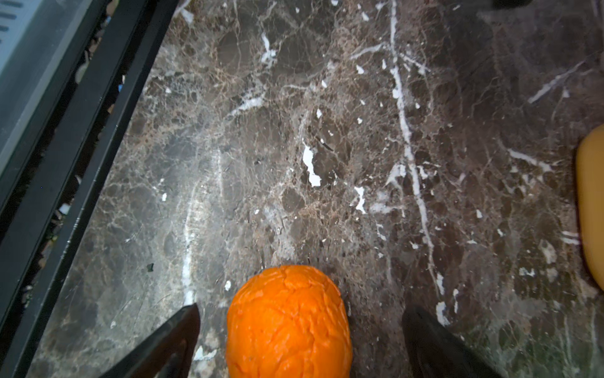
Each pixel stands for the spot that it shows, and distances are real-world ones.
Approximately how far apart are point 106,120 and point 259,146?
117 millimetres

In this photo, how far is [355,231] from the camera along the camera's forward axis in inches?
6.04

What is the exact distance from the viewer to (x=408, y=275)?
0.150 m

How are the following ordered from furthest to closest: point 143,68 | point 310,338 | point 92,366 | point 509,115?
point 509,115 → point 143,68 → point 92,366 → point 310,338

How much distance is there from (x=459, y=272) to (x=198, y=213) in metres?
0.191

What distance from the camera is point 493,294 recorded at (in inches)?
6.02

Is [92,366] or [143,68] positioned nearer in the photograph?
[92,366]

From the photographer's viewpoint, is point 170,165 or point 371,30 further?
point 371,30

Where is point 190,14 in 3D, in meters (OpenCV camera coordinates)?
(-0.093, -0.142, 0.179)

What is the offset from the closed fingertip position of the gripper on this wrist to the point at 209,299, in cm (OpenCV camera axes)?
(-5.8, 1.2, 4.1)

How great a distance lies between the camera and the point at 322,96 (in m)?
0.174

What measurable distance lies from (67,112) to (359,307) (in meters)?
0.245

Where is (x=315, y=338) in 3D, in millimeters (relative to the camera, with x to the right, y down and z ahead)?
(6, 53, 83)

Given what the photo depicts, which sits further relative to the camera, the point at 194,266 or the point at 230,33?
the point at 230,33

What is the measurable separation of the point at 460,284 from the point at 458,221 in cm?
4.3

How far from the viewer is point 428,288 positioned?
150 mm

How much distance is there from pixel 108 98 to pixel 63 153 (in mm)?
48

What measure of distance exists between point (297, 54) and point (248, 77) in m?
0.046

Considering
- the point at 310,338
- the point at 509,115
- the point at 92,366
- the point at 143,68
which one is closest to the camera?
the point at 310,338

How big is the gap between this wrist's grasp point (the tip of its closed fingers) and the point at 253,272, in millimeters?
56

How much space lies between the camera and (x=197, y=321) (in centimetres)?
9.6

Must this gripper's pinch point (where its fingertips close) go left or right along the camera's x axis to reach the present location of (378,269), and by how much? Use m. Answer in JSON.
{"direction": "right", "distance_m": 0.055}

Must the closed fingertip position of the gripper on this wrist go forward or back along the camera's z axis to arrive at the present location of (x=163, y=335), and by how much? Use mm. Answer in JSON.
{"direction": "back", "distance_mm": 22}

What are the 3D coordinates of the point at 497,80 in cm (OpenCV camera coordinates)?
(18.1, -9.7, 19.2)

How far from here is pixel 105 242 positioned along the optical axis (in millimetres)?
138

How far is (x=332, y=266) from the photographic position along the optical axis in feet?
0.483

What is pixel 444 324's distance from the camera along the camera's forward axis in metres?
0.146
